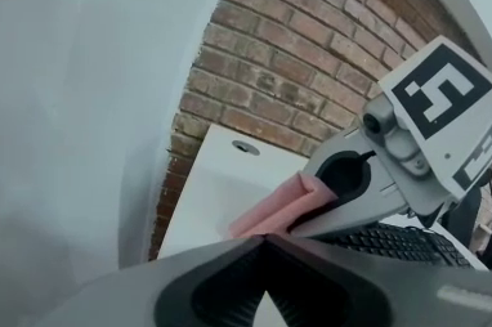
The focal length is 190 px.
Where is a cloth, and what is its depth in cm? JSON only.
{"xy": [274, 207], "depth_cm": 16.0}
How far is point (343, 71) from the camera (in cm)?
50.1
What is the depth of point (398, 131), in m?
0.131
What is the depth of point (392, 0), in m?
0.444
